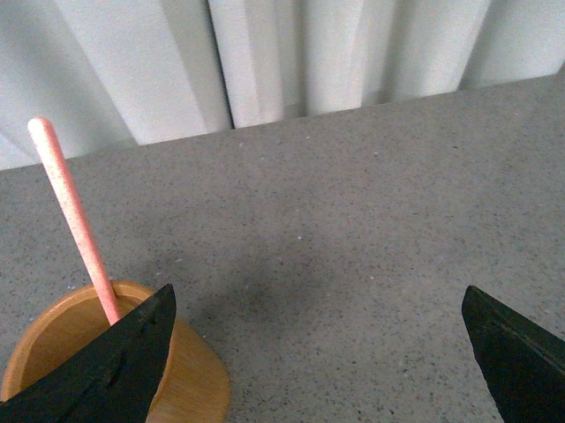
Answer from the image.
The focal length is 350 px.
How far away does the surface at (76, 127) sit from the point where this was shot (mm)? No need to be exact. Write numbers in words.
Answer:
Four hundred thirty-two millimetres.
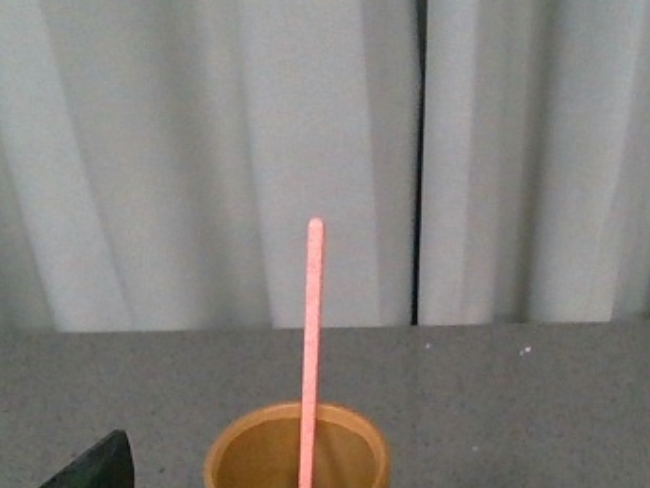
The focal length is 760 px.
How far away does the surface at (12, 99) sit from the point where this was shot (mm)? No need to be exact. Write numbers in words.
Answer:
Five hundred seventy-seven millimetres.
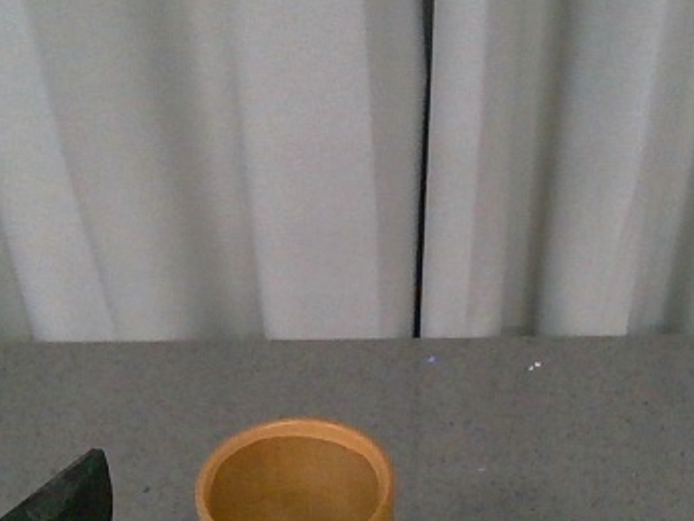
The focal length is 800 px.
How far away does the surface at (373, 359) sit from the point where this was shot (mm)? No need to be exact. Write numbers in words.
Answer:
Six hundred twenty-eight millimetres.
